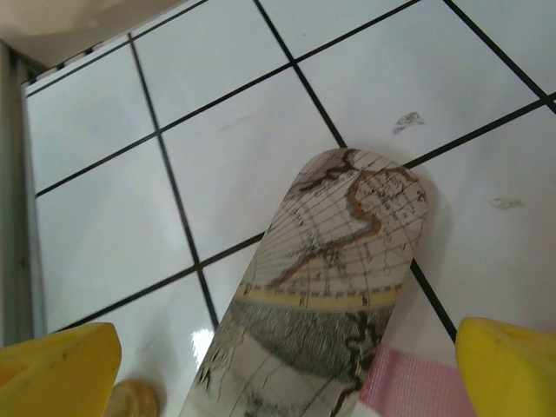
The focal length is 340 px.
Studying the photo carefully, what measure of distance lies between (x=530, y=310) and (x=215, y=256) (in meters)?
0.148

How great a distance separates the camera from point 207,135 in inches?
8.56

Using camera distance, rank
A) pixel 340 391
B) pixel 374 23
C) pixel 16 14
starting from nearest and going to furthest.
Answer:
1. pixel 340 391
2. pixel 374 23
3. pixel 16 14

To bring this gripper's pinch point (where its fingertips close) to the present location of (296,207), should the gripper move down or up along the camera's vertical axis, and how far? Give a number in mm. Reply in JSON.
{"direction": "up", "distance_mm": 37}

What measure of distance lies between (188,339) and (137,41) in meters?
0.229

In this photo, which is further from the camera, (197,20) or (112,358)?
(197,20)

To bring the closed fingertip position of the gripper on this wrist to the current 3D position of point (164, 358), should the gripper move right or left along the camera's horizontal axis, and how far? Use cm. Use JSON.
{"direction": "left", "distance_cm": 6.0}

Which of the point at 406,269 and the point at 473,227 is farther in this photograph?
the point at 473,227

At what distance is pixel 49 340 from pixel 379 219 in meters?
0.114

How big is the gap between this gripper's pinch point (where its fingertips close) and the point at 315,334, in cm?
3.7

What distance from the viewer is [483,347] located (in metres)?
0.081

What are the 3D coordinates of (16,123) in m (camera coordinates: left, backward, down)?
(0.209, -0.271, -0.070)

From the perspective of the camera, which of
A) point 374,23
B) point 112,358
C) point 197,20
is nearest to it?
point 112,358

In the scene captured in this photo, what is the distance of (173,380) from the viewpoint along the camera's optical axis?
0.169 m

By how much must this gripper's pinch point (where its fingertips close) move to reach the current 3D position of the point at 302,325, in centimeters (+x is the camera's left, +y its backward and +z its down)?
(-0.7, -3.5, 0.8)

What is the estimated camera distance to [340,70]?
0.210m

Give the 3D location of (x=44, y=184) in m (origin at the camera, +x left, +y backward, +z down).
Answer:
(0.163, -0.238, -0.019)

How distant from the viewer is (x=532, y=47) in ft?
0.604

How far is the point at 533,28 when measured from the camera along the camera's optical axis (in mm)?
188

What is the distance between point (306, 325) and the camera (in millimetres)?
128

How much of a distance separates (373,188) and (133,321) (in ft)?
0.470

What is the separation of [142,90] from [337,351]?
0.220 meters

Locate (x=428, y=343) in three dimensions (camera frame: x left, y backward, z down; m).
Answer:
(-0.065, -0.147, 0.057)

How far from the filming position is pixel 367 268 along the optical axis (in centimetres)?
13.2

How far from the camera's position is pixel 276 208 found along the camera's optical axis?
0.188 meters

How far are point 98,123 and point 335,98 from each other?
0.555ft

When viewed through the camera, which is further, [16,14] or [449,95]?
[16,14]
